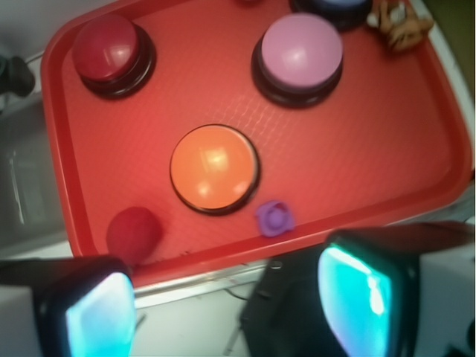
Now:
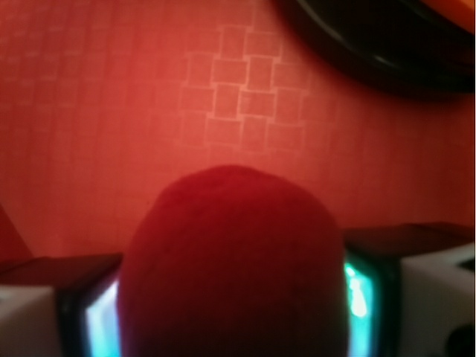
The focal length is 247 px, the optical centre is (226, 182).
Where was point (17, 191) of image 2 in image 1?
[87, 186]
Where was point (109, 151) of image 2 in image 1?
[120, 188]
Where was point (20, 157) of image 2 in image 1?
[93, 176]
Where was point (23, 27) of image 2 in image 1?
[108, 136]
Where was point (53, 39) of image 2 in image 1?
[117, 147]
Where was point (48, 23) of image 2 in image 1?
[117, 140]
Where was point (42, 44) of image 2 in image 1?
[113, 146]
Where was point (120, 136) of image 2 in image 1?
[124, 185]
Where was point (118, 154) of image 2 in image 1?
[122, 190]
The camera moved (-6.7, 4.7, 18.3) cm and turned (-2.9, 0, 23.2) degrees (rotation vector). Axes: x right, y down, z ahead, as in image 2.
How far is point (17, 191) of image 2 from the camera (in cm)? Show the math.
In image 1: (87, 186)
Lens distortion: too large to triangulate
Estimated depth ≈ 7.9 cm
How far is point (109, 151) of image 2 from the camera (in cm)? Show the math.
In image 1: (120, 188)
Lens distortion: small
With the camera's turn undone = (120, 188) rotated by (2.9, 0, -23.2) degrees = (129, 217)
Disparity in y = 217 - 151 = 66 px
Pixels from centre = 217 - 182 = 35 px
Depth = (focal length · move down - pixels from centre · move ahead) / disparity = (247 · 4.7 - 35 · 18.3) / 66 = (1160.9 - 640.5) / 66 = 520.4 / 66 = 7.9 cm
